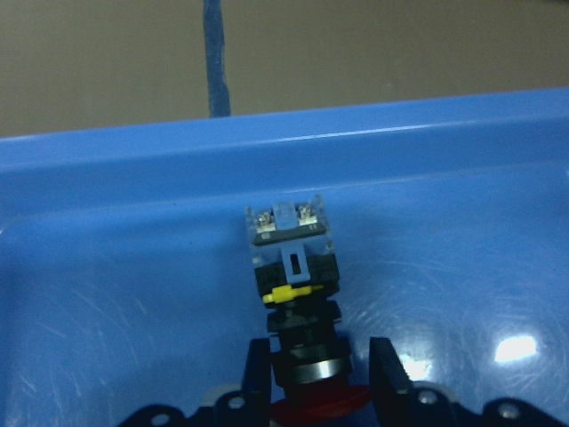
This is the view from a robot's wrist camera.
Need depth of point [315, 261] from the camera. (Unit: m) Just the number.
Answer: 0.146
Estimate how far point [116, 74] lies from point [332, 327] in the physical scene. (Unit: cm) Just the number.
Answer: 16.3
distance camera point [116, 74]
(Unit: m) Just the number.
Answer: 0.208
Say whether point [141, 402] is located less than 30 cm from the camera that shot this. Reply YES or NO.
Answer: YES
